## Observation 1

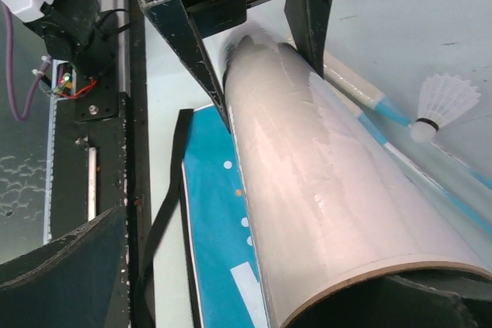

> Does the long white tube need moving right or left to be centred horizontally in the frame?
Left.
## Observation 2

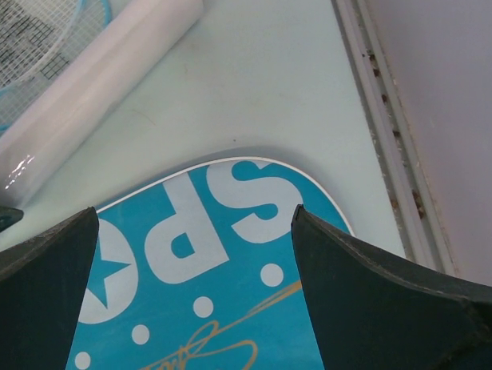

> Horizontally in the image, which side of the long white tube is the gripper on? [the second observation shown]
Right.
